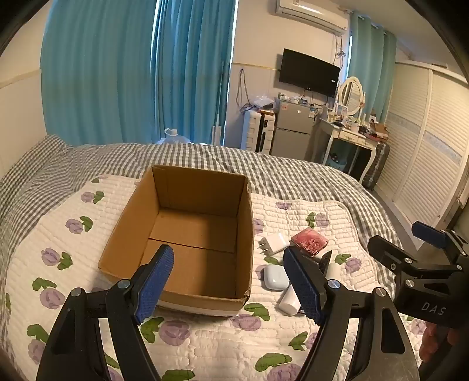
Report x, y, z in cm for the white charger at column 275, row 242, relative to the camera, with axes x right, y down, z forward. 9.9, 8.6, 35.2
